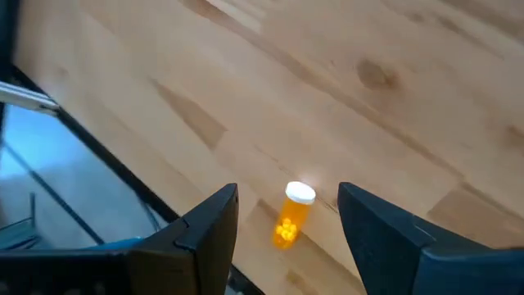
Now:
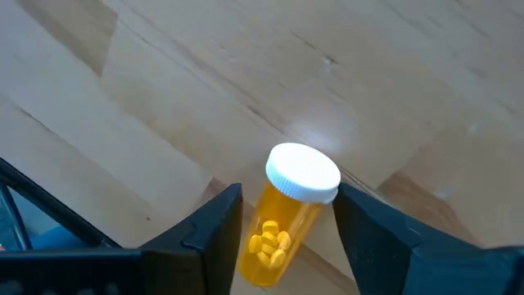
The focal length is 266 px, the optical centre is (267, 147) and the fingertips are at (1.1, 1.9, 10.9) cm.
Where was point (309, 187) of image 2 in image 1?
[302, 197]
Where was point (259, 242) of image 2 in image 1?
[282, 229]
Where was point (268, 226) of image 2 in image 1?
[285, 221]
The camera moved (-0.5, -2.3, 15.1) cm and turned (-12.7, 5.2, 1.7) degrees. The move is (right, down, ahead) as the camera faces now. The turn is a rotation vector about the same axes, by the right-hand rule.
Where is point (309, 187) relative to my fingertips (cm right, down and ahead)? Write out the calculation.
In image 1: (302, 197)
Lens distortion: small
Without the rotation = (302, 197) rotated by (12.7, -5.2, -1.7) degrees = (278, 137)
Parallax in y = 137 - 187 = -50 px
Pixels from centre = 137 - 147 = -10 px
Depth = (focal length * move down - pixels from centre * move ahead) / parallax = (266 * (-2.3) - (-10) * 15.1) / (-50) = (-611.8 - (-151)) / (-50) = -460.8 / (-50) = 9.2 cm
Right of the camera = (x - centre x) * depth / focal length = (309 - 267) * 9.2 / 266 = 1.5 cm
Down from the camera = (y - centre y) * depth / focal length = (187 - 147) * 9.2 / 266 = 1.4 cm
Offset = (right, down, depth) - fingertips = (1.5, 1.4, 9.2) - (1.1, 1.9, 10.9) = (0.4, -0.5, -1.7) cm
Between the fingers? maybe
